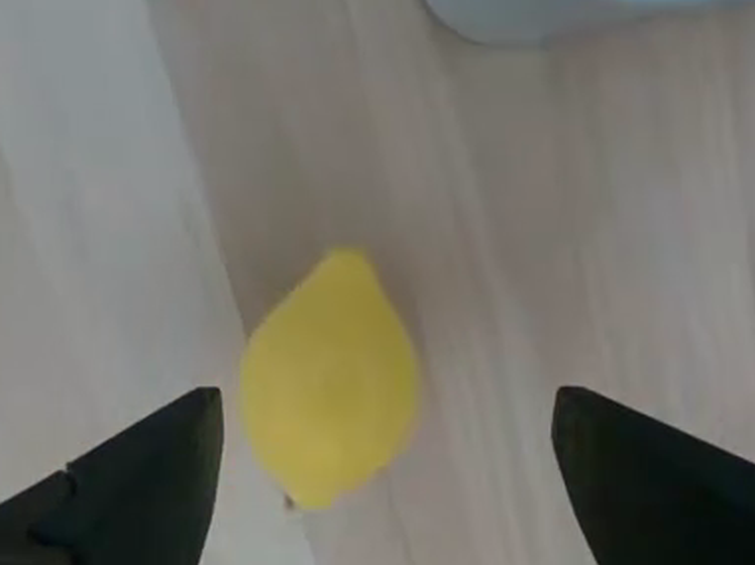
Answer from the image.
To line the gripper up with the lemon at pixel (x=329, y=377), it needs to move 1.2cm to the left.
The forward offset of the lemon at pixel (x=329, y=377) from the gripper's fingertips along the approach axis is 2.8cm.
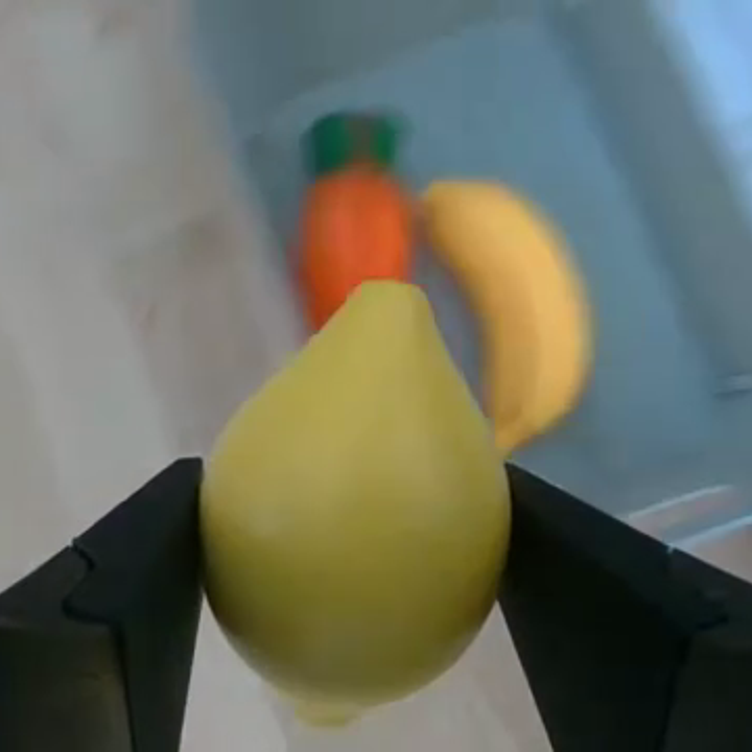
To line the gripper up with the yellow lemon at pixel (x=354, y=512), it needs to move 0.4cm to the left.
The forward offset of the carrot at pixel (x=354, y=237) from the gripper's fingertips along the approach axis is 12.3cm.
